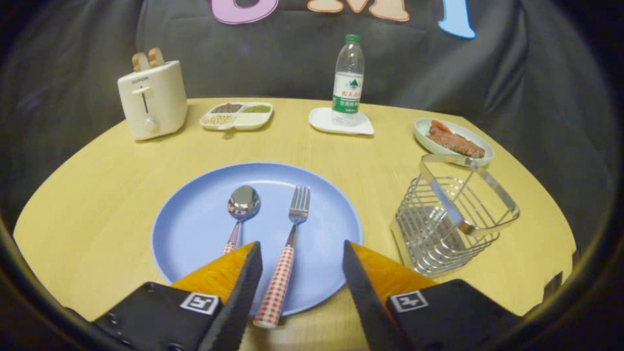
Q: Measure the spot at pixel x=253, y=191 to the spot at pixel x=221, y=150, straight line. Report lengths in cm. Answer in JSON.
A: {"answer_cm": 15.2}
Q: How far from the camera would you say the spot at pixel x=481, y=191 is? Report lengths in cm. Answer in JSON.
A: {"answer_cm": 29.2}
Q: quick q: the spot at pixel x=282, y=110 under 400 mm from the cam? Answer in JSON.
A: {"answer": false}
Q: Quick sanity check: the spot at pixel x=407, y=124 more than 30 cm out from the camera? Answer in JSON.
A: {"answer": true}
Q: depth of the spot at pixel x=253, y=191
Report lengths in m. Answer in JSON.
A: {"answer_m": 0.258}
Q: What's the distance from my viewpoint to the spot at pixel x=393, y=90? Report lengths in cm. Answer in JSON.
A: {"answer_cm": 65.6}
